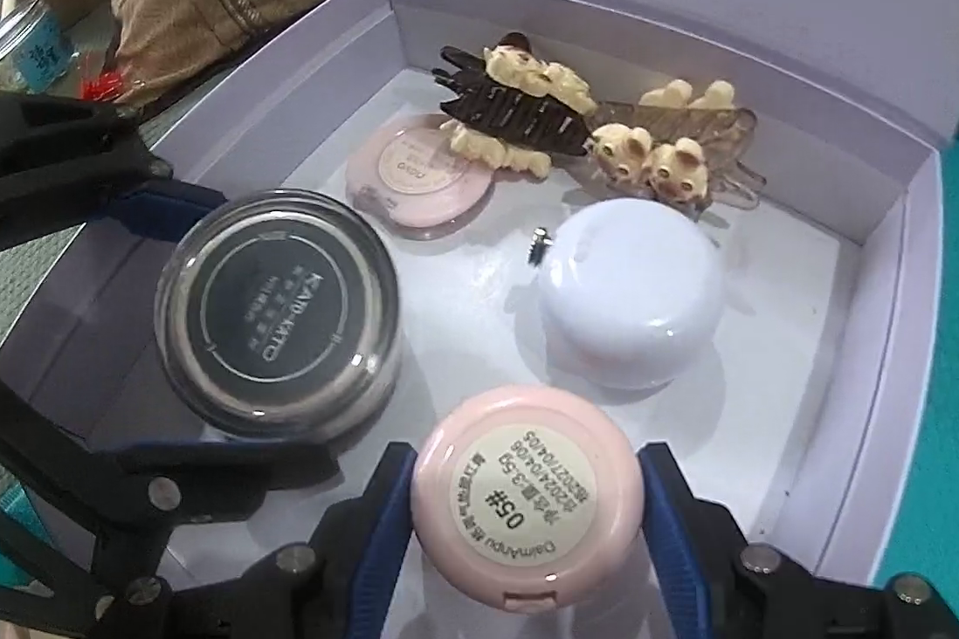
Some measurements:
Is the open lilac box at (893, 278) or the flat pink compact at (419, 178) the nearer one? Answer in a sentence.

Depth-wise, of the open lilac box at (893, 278) and the flat pink compact at (419, 178), the nearer is the open lilac box.

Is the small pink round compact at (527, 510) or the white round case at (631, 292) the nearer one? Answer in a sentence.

Depth-wise, of the small pink round compact at (527, 510) and the white round case at (631, 292), the nearer is the small pink round compact.

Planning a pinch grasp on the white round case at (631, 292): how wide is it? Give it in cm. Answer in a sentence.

Measured across, the white round case at (631, 292) comes to 4.7 centimeters.

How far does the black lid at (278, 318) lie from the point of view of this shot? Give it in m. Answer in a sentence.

Relative to the camera, the black lid at (278, 318) sits at a depth of 0.119 meters.

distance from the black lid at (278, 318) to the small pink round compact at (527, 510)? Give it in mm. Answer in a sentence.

The distance separating the black lid at (278, 318) and the small pink round compact at (527, 510) is roughly 73 millimeters.

